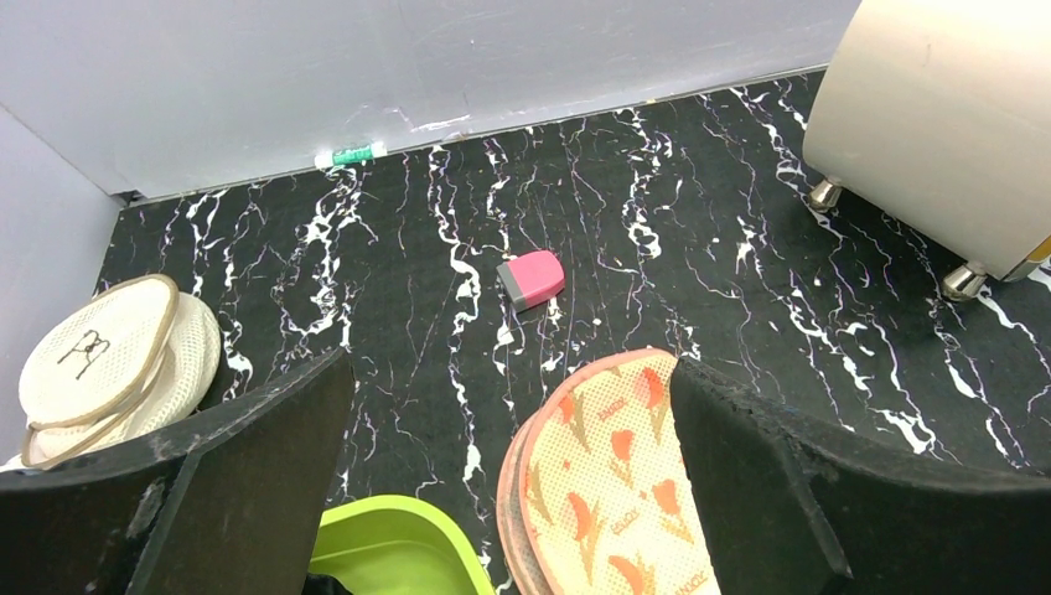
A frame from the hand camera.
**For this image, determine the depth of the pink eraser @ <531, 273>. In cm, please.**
46.7 centimetres

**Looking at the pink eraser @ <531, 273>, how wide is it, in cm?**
5.2 centimetres

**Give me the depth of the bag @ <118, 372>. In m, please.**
0.438 metres

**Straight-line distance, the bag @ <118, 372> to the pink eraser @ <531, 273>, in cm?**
35.3 centimetres

